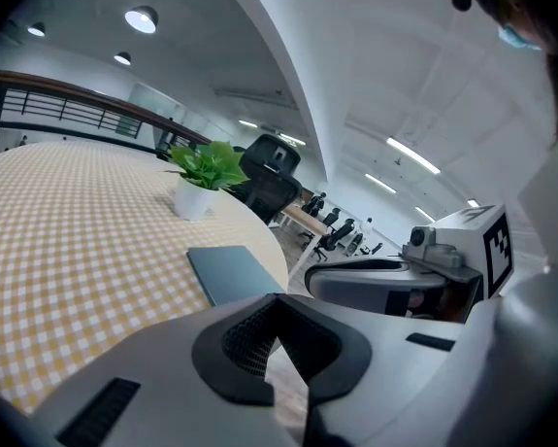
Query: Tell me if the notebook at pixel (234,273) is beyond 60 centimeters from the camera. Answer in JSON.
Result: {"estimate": false}
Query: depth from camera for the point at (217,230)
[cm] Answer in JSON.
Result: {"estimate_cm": 37.9}
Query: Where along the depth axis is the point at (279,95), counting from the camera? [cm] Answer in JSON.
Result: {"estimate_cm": 331.0}
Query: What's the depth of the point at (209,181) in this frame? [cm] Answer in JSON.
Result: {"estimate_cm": 31.5}
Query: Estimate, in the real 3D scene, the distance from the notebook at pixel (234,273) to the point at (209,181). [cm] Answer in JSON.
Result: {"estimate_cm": 21.7}
